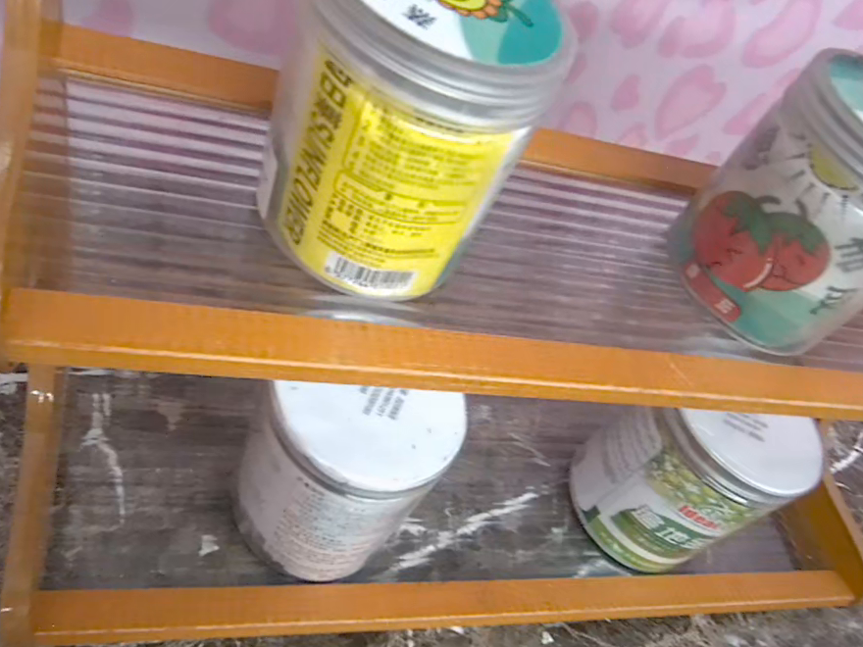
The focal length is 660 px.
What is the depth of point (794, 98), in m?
0.25
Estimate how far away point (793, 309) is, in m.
0.27
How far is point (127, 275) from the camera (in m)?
0.21
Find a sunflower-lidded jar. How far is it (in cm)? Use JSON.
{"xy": [424, 74], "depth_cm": 17.2}
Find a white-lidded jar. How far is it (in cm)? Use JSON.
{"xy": [352, 449], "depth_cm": 24.7}
